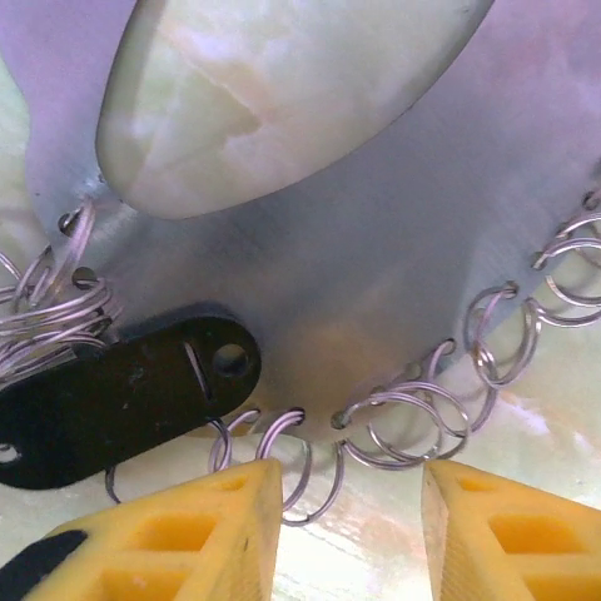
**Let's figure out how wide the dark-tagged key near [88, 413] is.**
1.9 centimeters.

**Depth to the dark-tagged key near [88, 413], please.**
8.4 centimeters.

